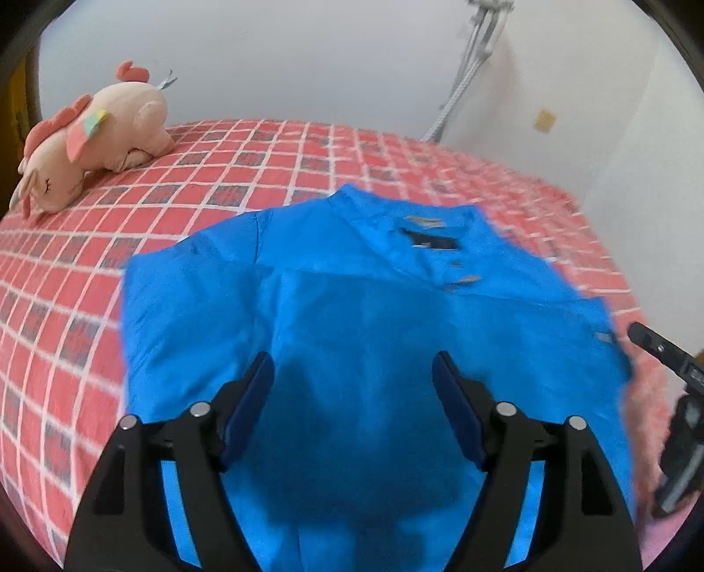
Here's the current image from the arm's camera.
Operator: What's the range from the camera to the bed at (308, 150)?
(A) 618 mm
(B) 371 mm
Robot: (B) 371 mm
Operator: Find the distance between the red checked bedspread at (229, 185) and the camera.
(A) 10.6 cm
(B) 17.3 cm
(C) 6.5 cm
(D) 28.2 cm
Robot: (D) 28.2 cm
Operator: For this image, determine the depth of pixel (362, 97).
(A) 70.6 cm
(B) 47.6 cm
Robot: (A) 70.6 cm
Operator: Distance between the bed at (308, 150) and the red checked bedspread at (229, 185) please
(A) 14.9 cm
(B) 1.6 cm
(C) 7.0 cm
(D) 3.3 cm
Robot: (A) 14.9 cm
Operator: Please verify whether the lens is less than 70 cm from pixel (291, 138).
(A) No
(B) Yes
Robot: (B) Yes
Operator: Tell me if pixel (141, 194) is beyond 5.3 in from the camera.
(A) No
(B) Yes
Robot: (B) Yes
